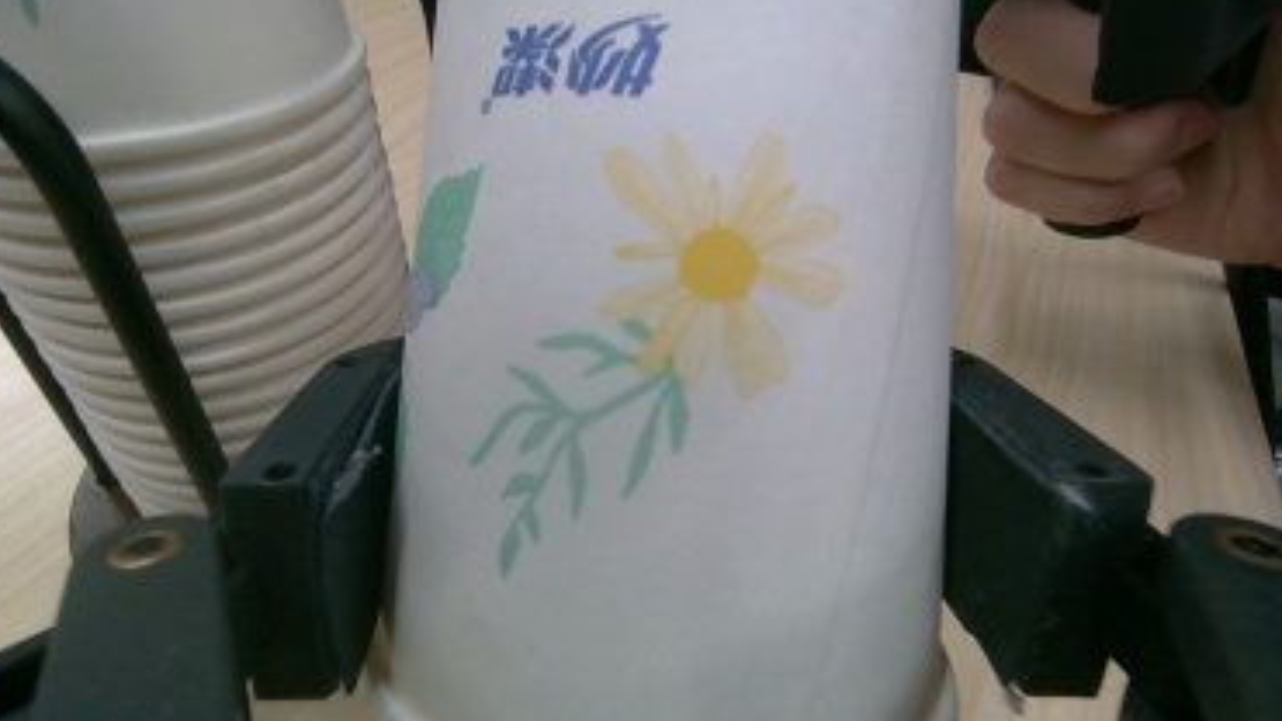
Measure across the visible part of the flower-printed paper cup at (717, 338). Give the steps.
Physical size ≈ 4.6 cm
Edge pixels: (410, 336), (947, 341)
Size in the image = √((947 - 410)² + (341 - 336)²) = 537 px
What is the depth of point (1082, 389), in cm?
23.3
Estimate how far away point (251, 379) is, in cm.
13.2
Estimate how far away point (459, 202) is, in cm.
6.2
